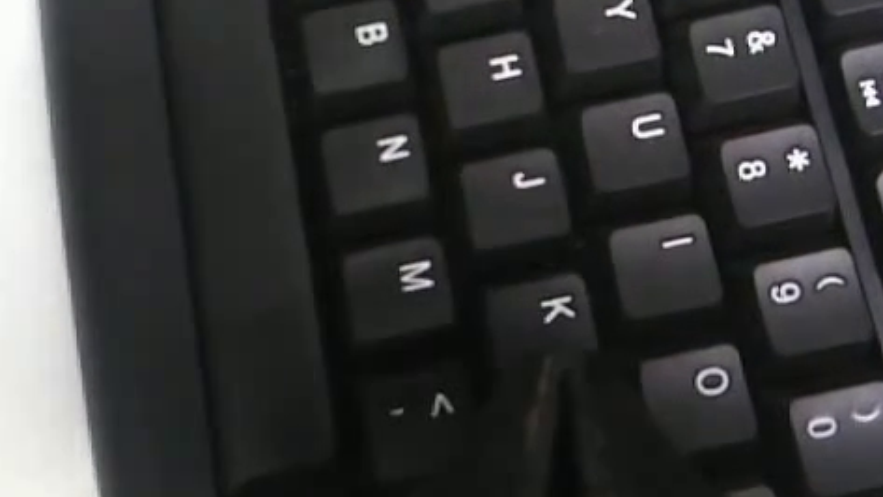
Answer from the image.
wrist frame vert delta from the gripper's centerline to the keyboard near (x=471, y=88): Up: 4.2 cm.
end effector lateral offset to the keyboard near (x=471, y=88): Left: 1.3 cm.
